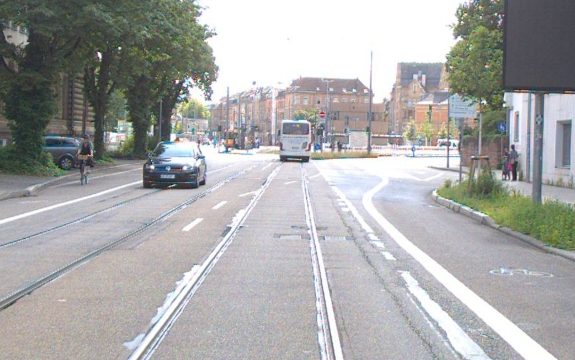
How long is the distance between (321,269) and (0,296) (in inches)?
179

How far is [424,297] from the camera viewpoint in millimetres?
11044

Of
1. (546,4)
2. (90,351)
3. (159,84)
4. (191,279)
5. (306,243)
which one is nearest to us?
(90,351)

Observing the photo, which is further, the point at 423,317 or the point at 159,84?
the point at 159,84

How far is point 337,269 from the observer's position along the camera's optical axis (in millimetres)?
13514

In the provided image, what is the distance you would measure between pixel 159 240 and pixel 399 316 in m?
7.35

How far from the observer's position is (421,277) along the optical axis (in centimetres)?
1287

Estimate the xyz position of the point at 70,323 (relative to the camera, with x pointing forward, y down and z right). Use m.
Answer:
(9.06, 1.14, -1.81)

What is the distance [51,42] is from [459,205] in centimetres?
2177

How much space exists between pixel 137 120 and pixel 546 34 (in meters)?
54.0

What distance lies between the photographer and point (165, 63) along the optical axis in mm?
73228

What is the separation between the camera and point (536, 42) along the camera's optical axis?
24.5m

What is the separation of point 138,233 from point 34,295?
755cm

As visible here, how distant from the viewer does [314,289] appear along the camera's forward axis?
38.0 feet

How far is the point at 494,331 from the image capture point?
905 cm

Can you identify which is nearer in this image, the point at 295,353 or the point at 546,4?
the point at 295,353

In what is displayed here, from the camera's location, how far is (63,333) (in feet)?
28.2

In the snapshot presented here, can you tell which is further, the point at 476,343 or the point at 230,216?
the point at 230,216

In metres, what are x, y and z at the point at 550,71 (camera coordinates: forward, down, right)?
(24.47, -2.37, 6.04)

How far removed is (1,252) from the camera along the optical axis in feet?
47.6

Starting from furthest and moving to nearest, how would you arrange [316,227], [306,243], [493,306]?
[316,227] → [306,243] → [493,306]

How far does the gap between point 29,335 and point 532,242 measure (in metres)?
12.6

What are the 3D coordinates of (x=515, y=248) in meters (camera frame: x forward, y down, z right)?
(17.50, 1.07, 3.73)
